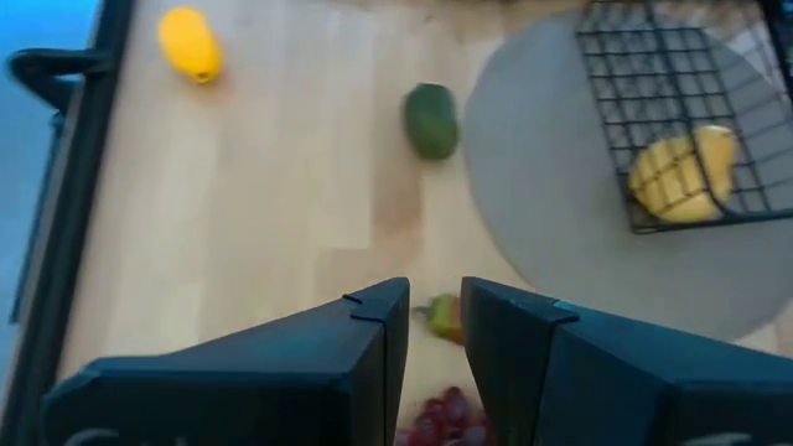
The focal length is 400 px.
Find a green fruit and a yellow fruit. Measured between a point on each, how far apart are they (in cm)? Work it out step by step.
Green fruit: at (430, 115), depth ~ 35.9 cm
Yellow fruit: at (188, 42), depth ~ 36.3 cm
Difference across the image ~ 23.1 cm
Depth difference = 36.3 - 35.9 = 0.4 cm
Total distance = sqrt(difference across the image**2 + depth difference**2) = sqrt(23.1**2 + 0.4**2) = 23.1 cm
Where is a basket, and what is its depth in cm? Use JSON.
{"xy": [687, 72], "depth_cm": 45.7}
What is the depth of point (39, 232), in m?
0.335
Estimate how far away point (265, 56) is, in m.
0.414
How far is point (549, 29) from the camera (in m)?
0.457
